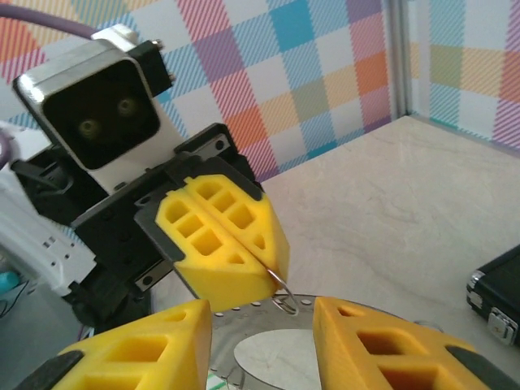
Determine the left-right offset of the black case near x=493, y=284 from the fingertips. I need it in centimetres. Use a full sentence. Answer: Taken left-right from the claw, the black case near x=493, y=284 is located 25.6 cm to the right.
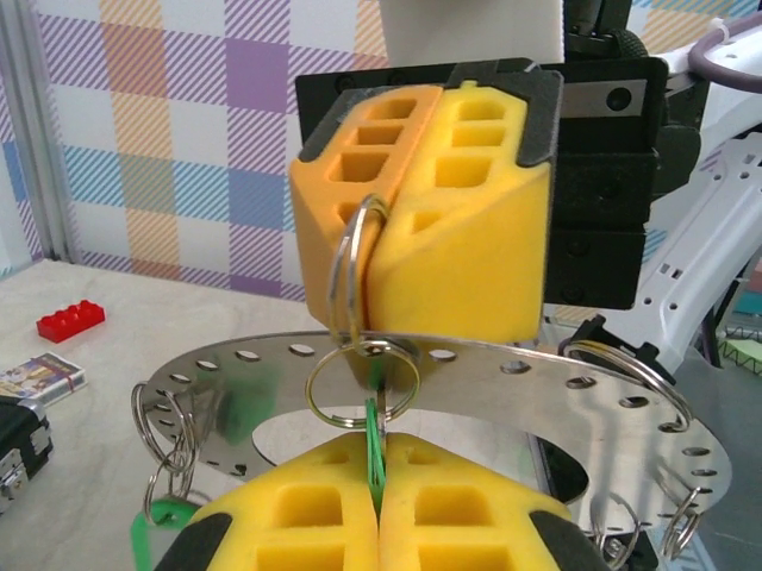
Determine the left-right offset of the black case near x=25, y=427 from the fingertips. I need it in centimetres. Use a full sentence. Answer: Taken left-right from the claw, the black case near x=25, y=427 is located 26.5 cm to the left.
